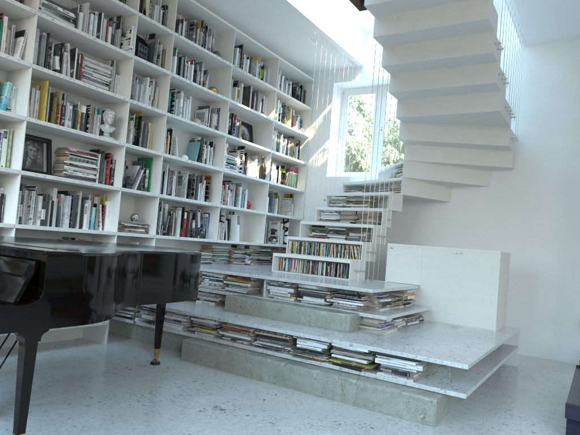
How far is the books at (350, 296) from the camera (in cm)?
383.6
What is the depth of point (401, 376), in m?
3.054
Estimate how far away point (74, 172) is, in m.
3.982
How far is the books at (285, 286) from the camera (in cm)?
414.1
